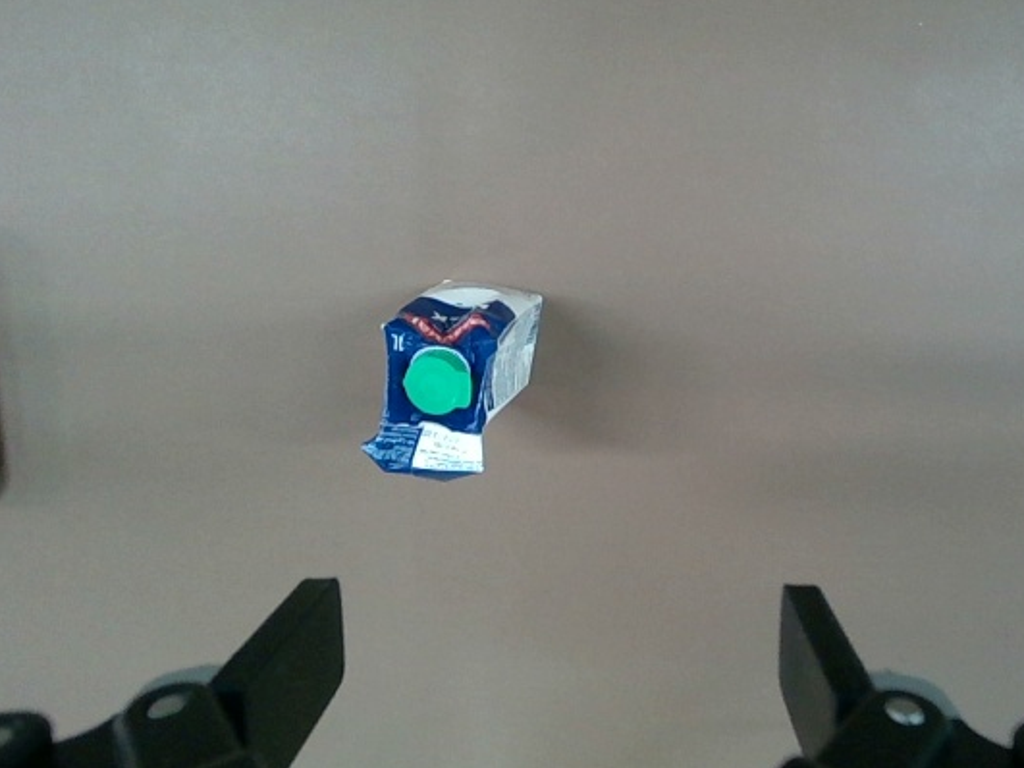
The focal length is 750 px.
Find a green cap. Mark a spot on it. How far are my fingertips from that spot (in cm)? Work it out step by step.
Where the fingertips would meet: at (568, 603), depth ≈ 16.4 cm
Green cap: at (440, 375), depth ≈ 37.0 cm
Forward = object depth − fingertip depth = 37.0 − 16.4 = 20.6 cm
Right of the fingertips ≈ -7.7 cm
Down from the fingertips ≈ -3.8 cm
Straight-line distance = √(forward² + right² + down²) = √(20.6² + (-7.7)² + (-3.8)²) = 22.3 cm
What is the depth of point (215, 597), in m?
0.602
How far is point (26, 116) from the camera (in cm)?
53.6
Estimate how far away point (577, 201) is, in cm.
54.8
